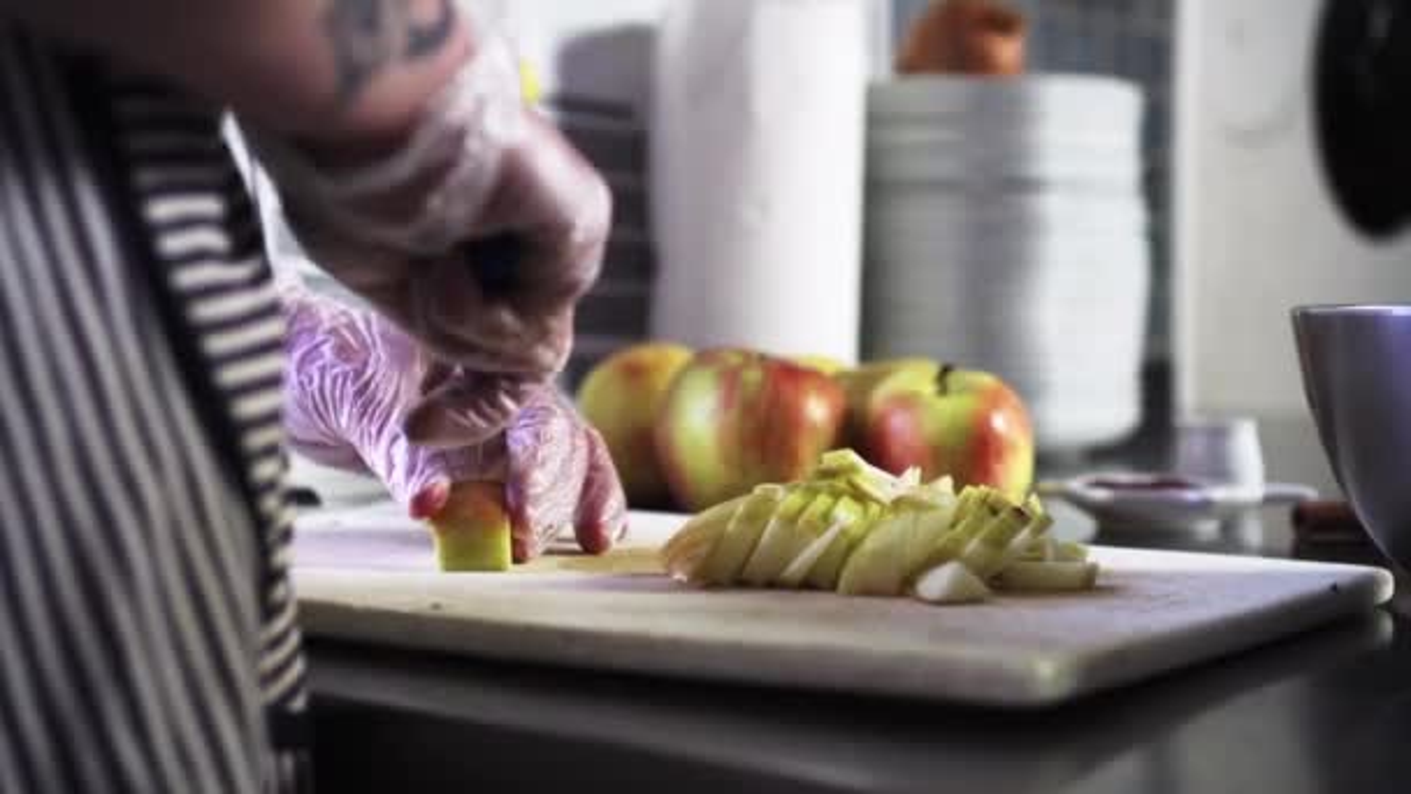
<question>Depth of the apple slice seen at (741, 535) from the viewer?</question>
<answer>About 102.2 centimetres.</answer>
